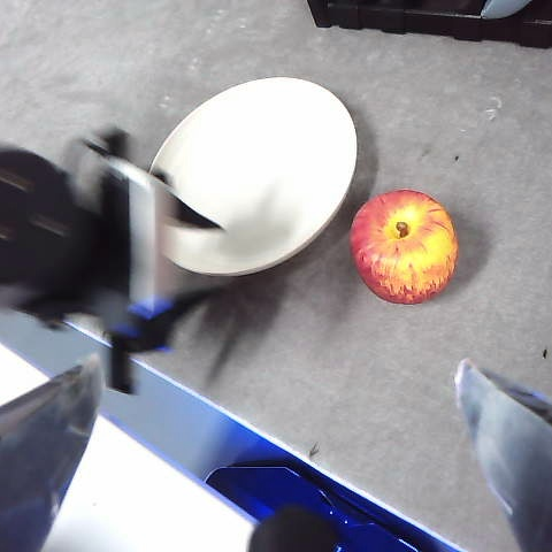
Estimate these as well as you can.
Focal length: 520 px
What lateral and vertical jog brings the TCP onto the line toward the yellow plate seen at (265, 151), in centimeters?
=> 1.7 cm to the left, 0.4 cm up
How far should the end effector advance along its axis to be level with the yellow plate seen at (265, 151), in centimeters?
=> 37.8 cm
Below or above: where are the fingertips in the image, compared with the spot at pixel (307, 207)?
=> below
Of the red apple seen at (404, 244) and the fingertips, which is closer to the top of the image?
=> the red apple seen at (404, 244)
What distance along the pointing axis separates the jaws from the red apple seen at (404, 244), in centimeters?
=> 19.3 cm
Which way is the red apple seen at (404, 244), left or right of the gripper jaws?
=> right
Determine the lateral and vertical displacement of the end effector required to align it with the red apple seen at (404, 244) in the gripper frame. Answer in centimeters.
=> 7.5 cm to the right, 2.7 cm down
